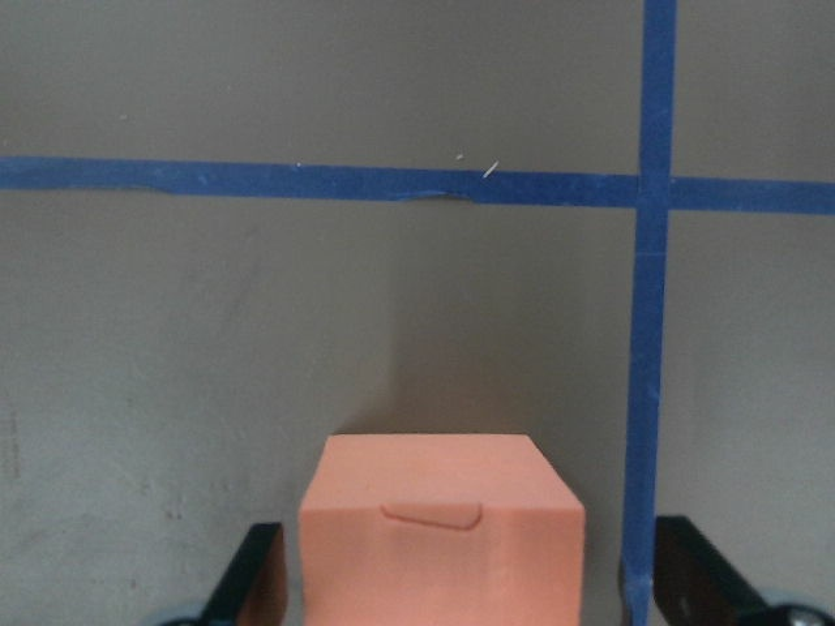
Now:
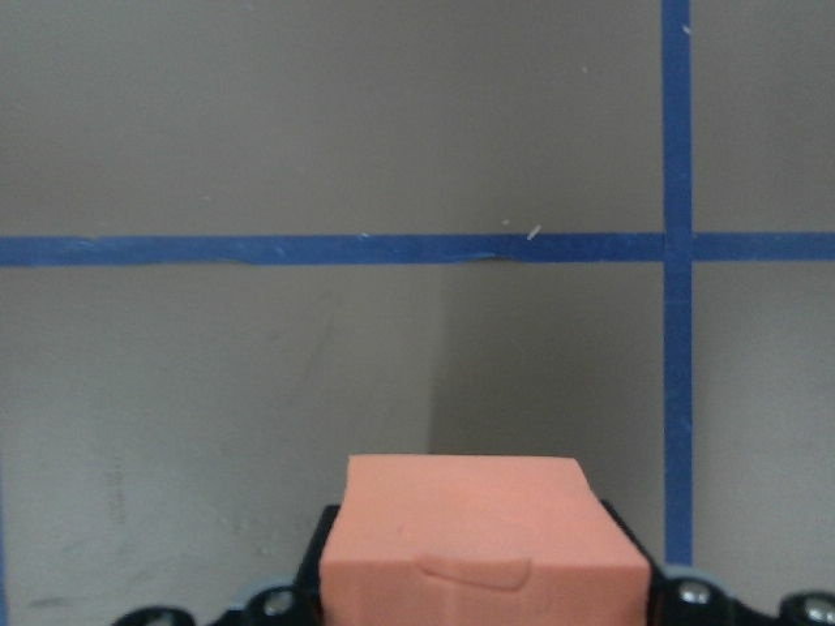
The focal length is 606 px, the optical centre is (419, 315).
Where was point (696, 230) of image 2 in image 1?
[674, 174]
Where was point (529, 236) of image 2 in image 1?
[485, 174]
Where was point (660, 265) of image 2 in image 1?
[633, 212]
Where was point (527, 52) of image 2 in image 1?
out of view
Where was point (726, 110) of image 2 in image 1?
[715, 38]
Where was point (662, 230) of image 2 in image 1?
[636, 172]
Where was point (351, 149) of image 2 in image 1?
[286, 64]
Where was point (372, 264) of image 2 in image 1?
[306, 196]
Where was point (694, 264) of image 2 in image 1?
[671, 212]
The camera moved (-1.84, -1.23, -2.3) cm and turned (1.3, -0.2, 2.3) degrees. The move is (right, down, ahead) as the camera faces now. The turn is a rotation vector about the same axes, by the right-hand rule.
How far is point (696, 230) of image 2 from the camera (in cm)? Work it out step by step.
Match in image 1: (674, 174)
Lens distortion: small
With the camera's turn undone = (674, 174) rotated by (-1.3, 0.2, -2.3) degrees = (670, 178)
Disparity in y = 178 − 230 = -52 px
Pixels from centre = 178 − 315 = -137 px
Depth = (focal length × move down − pixels from centre × move ahead) / disparity = (606 × (-1.23) − (-137) × (-2.3)) / (-52) = (-745.38 − 315.1) / (-52) = -1060.48 / (-52) = 20.4 cm
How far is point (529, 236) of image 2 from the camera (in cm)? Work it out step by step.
Match in image 1: (485, 174)
Lens distortion: small
With the camera's turn undone = (485, 174) rotated by (-1.3, 0.2, -2.3) degrees = (481, 186)
Disparity in y = 186 − 236 = -50 px
Pixels from centre = 186 − 315 = -129 px
Depth = (focal length × move down − pixels from centre × move ahead) / disparity = (606 × (-1.23) − (-129) × (-2.3)) / (-50) = (-745.38 − 296.7) / (-50) = -1042.08 / (-50) = 20.8 cm
